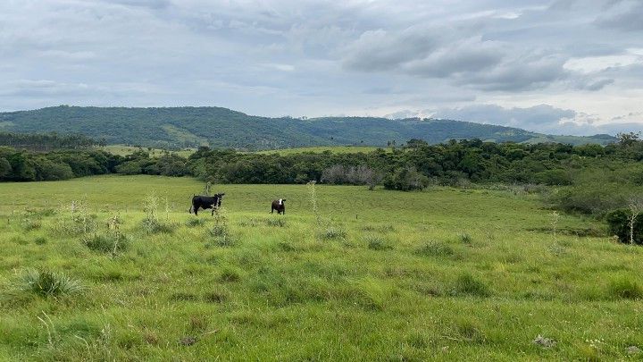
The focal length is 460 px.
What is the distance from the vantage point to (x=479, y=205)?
66.1 meters

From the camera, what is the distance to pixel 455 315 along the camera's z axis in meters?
7.12

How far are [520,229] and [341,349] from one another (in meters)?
39.6

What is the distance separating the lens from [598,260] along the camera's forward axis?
12320 mm

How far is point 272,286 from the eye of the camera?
8.69m

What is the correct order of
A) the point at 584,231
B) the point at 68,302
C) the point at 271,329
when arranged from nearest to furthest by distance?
the point at 271,329 → the point at 68,302 → the point at 584,231

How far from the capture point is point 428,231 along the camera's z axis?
779 inches

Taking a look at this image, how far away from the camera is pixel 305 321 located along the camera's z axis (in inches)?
270

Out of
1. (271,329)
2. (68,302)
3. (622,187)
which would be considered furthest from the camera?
(622,187)

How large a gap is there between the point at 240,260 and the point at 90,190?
239 feet

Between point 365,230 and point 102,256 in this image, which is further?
point 365,230

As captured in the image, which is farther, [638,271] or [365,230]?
[365,230]

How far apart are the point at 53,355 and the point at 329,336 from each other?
11.3 feet

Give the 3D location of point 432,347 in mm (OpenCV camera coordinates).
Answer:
(1445, 2159, 5938)

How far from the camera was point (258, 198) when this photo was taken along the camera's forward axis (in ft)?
224

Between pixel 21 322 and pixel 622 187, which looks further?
pixel 622 187

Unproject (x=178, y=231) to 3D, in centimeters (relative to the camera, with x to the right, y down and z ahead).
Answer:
(-524, 183, 1670)

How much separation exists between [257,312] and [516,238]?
51.6 feet

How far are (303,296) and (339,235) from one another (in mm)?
7766

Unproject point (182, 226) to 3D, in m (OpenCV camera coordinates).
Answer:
(-5.57, 1.83, 18.33)

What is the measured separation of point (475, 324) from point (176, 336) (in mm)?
4235

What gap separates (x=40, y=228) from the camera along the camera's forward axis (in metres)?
17.1

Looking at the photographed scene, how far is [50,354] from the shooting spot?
18.2 ft
